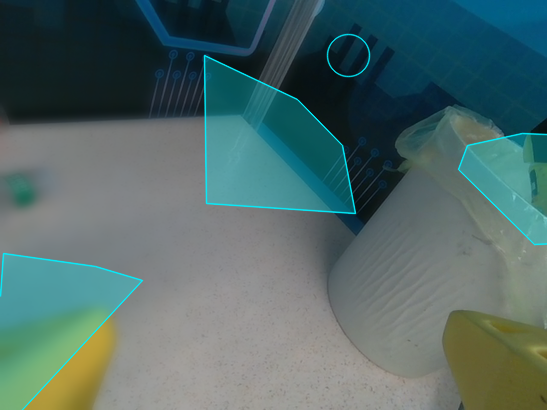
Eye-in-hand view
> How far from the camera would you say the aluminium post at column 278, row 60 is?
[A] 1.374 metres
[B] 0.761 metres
B
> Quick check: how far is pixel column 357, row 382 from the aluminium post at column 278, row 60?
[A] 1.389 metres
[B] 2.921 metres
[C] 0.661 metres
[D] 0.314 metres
C
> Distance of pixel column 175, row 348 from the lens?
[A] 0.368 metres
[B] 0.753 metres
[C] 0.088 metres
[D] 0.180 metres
A
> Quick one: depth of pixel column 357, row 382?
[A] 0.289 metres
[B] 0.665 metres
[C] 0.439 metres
C
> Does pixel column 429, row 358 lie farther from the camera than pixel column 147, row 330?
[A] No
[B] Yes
B
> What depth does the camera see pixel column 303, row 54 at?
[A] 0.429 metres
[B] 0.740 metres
B
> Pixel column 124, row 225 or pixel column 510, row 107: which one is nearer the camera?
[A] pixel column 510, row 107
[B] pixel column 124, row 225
B
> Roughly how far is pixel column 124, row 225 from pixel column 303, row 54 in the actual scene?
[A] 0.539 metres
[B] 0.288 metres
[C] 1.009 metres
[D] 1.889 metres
A
